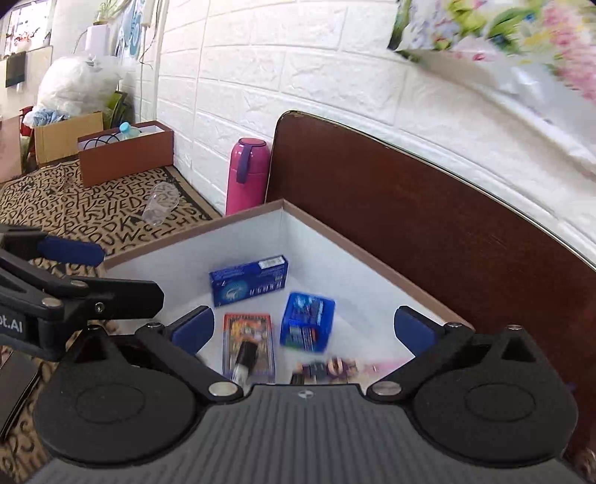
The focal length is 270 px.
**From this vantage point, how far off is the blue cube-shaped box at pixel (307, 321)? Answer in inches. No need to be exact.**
Depth: 12 in.

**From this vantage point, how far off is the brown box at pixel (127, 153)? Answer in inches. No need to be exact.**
Depth: 24 in.

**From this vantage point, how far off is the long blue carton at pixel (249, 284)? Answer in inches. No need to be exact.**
Depth: 14 in.

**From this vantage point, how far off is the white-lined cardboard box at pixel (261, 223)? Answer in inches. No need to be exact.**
Depth: 15 in.

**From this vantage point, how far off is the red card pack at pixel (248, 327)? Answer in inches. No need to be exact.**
Depth: 13 in.

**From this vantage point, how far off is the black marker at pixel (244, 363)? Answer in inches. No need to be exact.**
Depth: 11 in.

